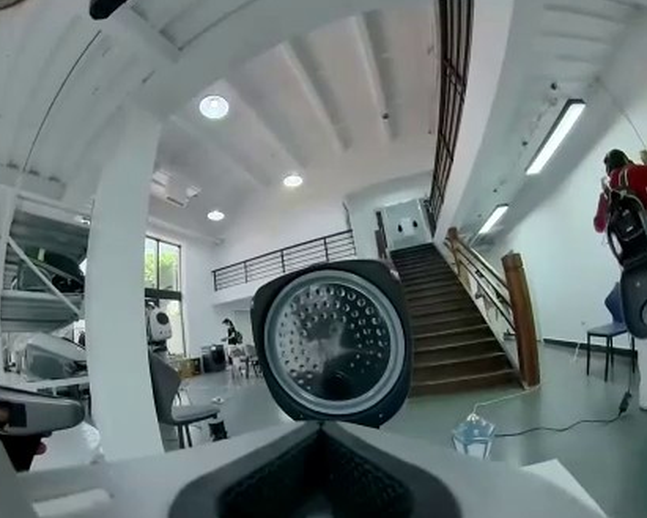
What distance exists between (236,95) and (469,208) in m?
4.708

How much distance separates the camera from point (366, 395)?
322mm

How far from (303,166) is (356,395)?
7109mm

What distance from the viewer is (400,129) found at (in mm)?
5940

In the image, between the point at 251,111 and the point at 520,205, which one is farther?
the point at 251,111

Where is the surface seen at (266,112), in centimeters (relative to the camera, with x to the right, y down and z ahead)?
(-120.1, -321.0, 487.0)

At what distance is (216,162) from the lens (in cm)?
557.5

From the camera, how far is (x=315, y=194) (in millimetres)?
6777

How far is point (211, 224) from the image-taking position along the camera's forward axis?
7.242 meters

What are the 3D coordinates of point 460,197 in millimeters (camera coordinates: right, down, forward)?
(1888, -907, 3084)

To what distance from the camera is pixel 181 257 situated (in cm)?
644.0

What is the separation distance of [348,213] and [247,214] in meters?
3.111

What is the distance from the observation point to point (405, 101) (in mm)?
5071

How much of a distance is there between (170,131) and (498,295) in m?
6.351

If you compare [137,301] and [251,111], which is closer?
[137,301]

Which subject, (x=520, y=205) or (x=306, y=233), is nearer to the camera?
(x=520, y=205)

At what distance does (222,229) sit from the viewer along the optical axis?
7.490 m

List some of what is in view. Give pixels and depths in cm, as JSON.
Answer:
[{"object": "lid", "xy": [329, 340], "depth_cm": 35.9}]
